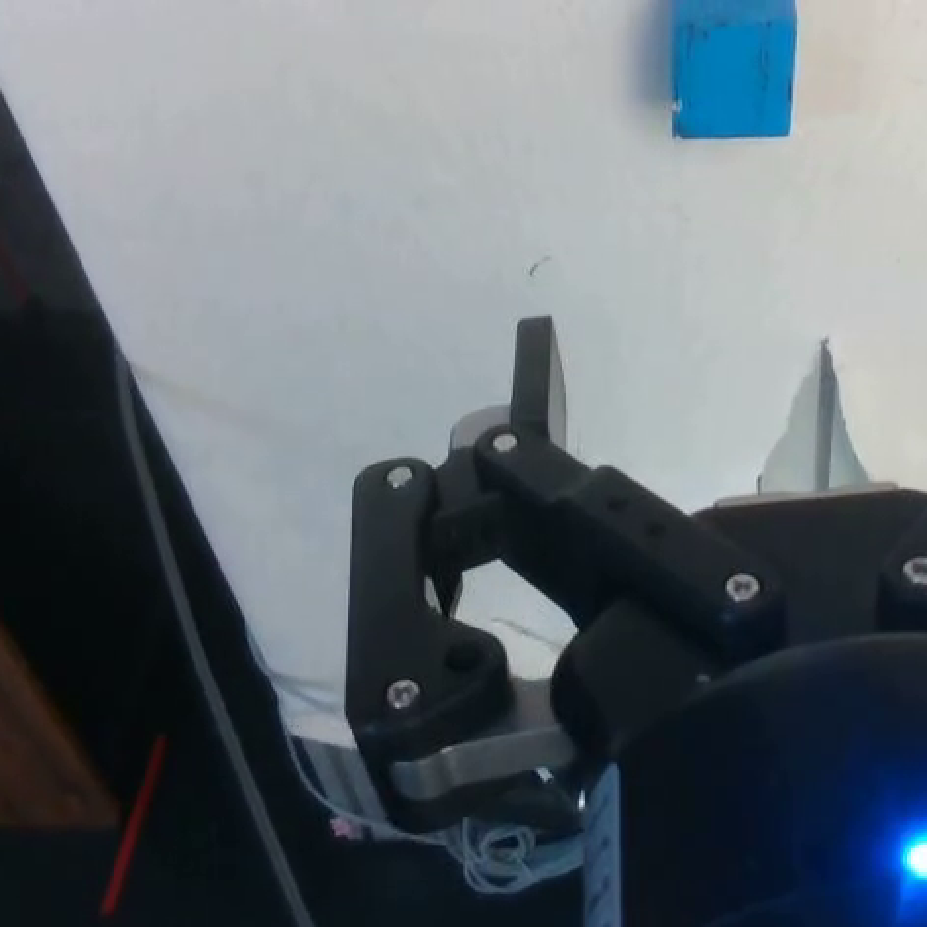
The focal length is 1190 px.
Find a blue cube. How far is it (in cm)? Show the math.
Position in the image: (733, 65)
Edges: (668, 69), (794, 69)
Size in pixels = 794 − 668 = 126 px
Actual size ≈ 4.9 cm
Depth = focal length × actual size ÷ size in pixels = 1190 × 4.9 ÷ 126 = 46.3 cm
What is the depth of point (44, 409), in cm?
148.9
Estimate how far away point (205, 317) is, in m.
0.633
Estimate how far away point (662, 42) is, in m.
0.518
